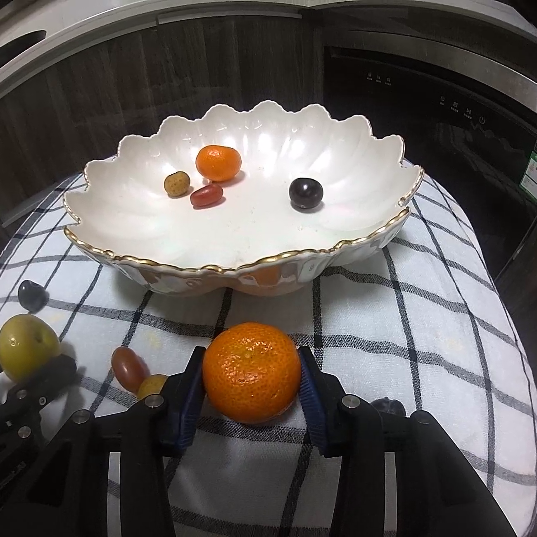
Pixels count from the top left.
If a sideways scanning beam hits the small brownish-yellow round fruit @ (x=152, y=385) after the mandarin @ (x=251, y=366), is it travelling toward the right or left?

left

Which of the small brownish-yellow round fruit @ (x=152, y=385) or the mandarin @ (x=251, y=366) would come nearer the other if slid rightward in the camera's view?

the small brownish-yellow round fruit

